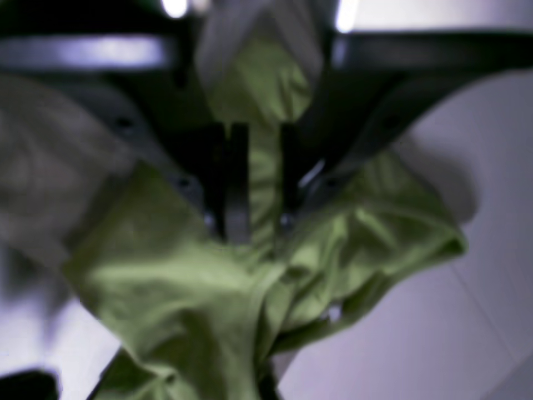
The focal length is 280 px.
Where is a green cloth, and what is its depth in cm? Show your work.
Pixel: (206, 304)
Opposite edges: (136, 173), (313, 341)
Size in the image = sqrt((313 - 136)^2 + (341 - 173)^2) = 244 px
Actual size: about 18.8 cm
Distance from the camera = focal length * actual size / size in the image = 280 * 18.8 / 244 = 21.6 cm
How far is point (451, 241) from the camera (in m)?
0.247
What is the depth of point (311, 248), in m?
0.222
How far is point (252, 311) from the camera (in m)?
0.208
